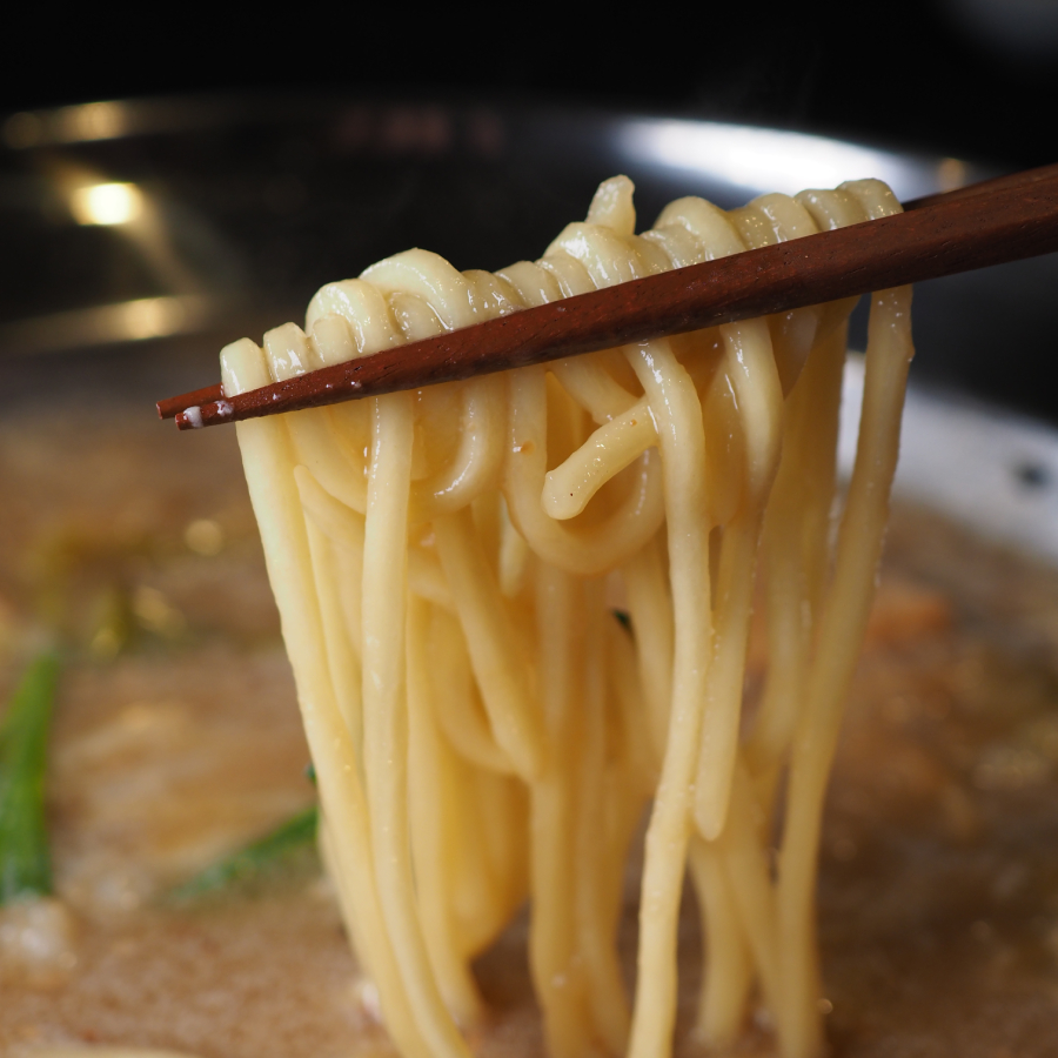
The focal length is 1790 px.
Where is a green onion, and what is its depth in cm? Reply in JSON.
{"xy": [253, 858], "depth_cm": 28.4}
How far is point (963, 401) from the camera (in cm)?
37.4
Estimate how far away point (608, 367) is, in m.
0.22
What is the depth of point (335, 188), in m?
0.41
